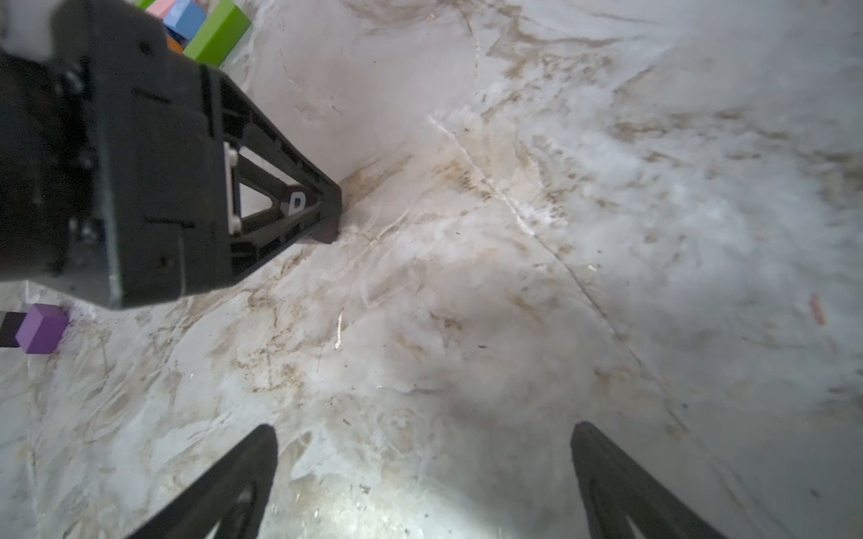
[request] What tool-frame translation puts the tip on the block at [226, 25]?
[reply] 17.0 centimetres left / 14.5 centimetres up / 24.8 centimetres forward
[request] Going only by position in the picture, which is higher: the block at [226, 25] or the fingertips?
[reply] the block at [226, 25]
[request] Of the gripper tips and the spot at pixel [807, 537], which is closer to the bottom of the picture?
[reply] the spot at pixel [807, 537]
